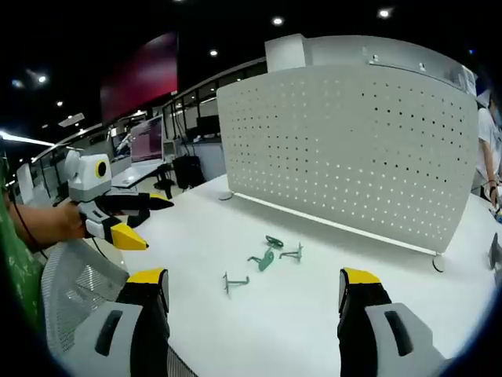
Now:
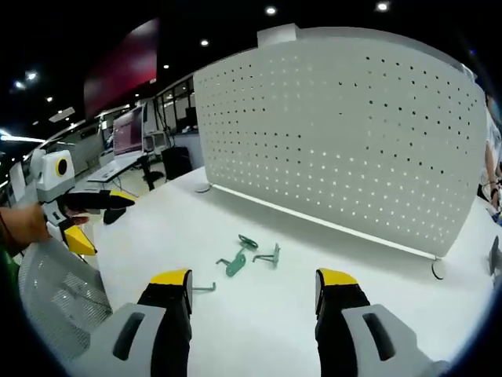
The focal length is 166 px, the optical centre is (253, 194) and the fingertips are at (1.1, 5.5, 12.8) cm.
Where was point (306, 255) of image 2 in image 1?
[324, 252]
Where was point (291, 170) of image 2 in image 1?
[309, 179]
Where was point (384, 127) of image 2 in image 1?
[387, 142]
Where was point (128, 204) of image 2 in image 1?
[164, 207]
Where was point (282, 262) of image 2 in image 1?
[304, 258]
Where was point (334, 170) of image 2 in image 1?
[346, 180]
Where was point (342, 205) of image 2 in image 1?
[353, 209]
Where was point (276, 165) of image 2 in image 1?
[294, 175]
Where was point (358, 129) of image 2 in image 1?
[363, 145]
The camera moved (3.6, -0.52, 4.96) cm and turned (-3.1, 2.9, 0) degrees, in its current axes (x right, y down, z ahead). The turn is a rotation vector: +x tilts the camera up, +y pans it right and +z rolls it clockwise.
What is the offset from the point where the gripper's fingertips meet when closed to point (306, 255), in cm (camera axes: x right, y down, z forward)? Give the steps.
In image 1: (324, 252)
Lens distortion: too large to triangulate
Estimated depth ≈ 26.8 cm
Right of the camera ≈ 9.2 cm
Down from the camera ≈ 10.8 cm
From the fingertips = (right, down, depth) − fingertips = (9.2, 10.8, 26.8) − (1.1, 5.5, 12.8) = (8.1, 5.3, 14.0) cm
Between the fingers? no
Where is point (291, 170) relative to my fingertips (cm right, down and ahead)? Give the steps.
In image 1: (309, 179)
Lens distortion: small
With the camera's turn undone = (309, 179) rotated by (3.1, -2.9, 0) degrees = (300, 170)
Parallax in x = 300 − 291 = 9 px, too small to triangulate
Estimated depth ≈ 33.1 cm
Right of the camera ≈ 7.7 cm
Down from the camera ≈ -5.0 cm
From the fingertips = (right, down, depth) − fingertips = (7.7, -5.0, 33.1) − (1.1, 5.5, 12.8) = (6.6, -10.5, 20.3) cm
Between the fingers? no
